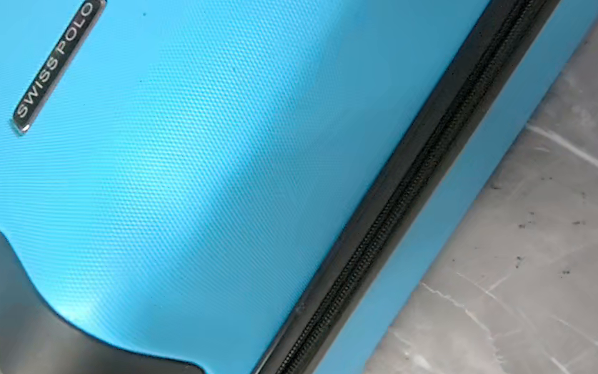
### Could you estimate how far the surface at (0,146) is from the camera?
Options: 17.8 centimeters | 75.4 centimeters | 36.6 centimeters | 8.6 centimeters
17.8 centimeters

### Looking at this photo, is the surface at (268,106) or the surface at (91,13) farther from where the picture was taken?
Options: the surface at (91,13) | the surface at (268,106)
the surface at (91,13)

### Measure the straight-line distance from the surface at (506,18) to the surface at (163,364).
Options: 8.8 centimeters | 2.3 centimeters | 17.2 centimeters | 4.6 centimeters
17.2 centimeters

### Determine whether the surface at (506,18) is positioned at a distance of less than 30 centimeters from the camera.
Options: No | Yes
Yes

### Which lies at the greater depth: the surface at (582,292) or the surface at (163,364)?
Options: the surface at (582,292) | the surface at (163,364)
the surface at (582,292)

